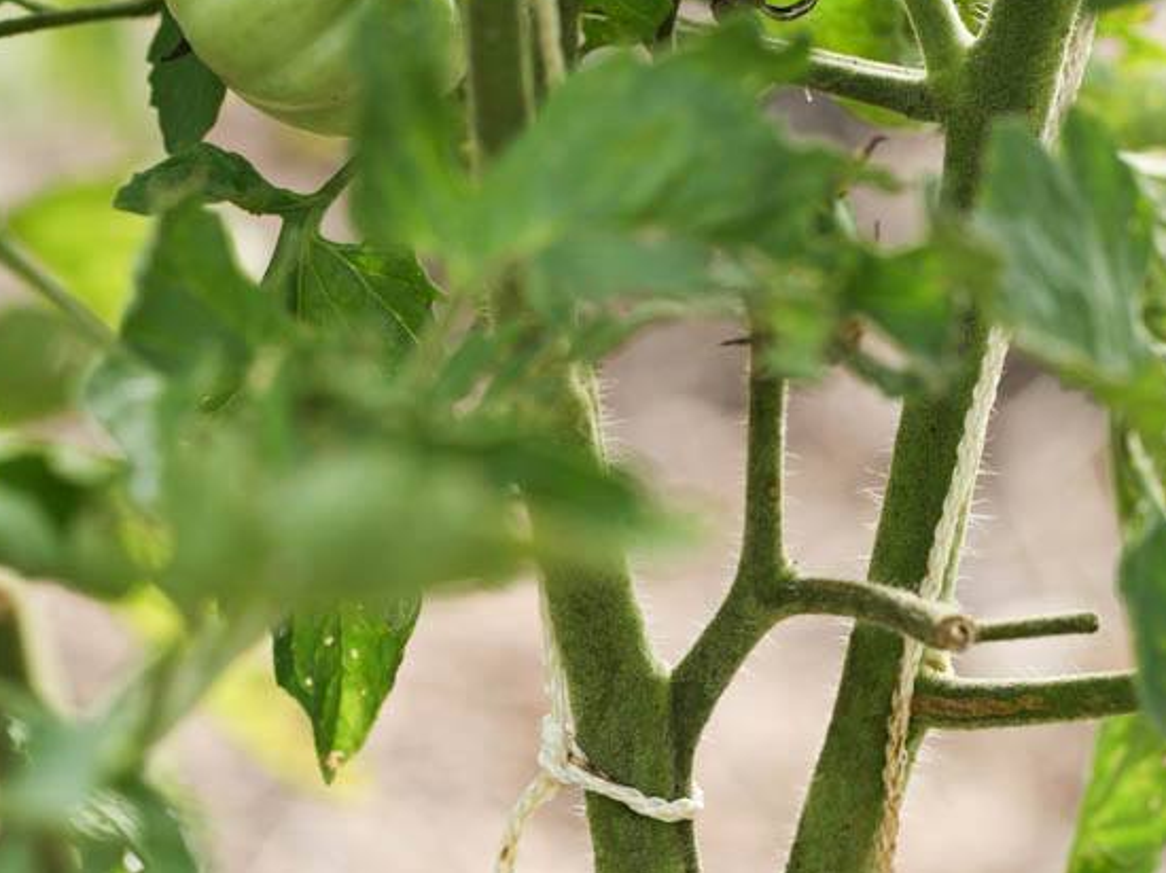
- Nearer to camera: the green leaf near (651, 185), or the white twine near (899, 782)?
= green leaf
